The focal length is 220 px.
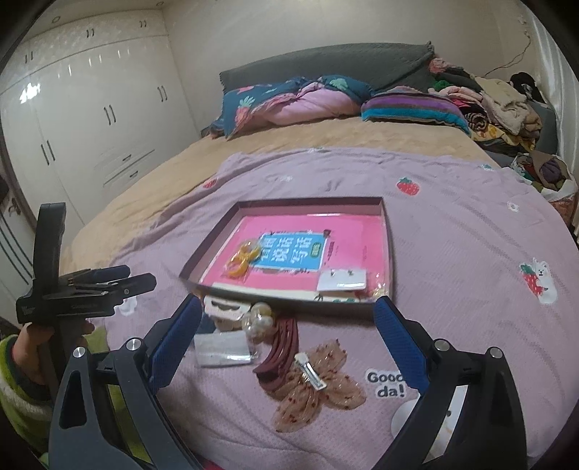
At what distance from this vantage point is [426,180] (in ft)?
1.488

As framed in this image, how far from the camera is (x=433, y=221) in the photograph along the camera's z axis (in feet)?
1.126

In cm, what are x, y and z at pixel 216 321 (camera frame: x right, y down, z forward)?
(-9.7, 11.3, 27.6)

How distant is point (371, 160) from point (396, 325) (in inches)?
23.68

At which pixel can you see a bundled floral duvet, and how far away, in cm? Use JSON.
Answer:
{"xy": [282, 101], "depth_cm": 118.5}

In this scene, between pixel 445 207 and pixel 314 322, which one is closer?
pixel 314 322

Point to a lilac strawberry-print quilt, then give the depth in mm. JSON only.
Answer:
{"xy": [452, 253], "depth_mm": 277}

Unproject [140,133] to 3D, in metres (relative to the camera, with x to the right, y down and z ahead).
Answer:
(-1.634, -1.155, 1.863)

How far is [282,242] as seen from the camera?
0.388 meters

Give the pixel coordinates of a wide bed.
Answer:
(326, 145)

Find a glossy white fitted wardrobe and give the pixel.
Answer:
(91,109)

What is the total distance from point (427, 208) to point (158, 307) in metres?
0.535

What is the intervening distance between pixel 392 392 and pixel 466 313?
0.139m

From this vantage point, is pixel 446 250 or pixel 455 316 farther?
pixel 446 250

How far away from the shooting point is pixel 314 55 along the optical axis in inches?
59.75

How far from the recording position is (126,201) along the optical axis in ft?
2.980

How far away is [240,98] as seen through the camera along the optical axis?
1238mm

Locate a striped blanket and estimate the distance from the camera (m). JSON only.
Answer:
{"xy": [409, 105], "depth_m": 0.888}

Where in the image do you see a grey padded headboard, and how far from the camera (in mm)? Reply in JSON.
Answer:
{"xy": [326, 65], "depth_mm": 1538}

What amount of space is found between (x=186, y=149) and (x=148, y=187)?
0.703m

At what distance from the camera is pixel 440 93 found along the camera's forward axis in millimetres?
1060

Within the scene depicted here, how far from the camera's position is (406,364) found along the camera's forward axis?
71 mm

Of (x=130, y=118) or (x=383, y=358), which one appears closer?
(x=383, y=358)
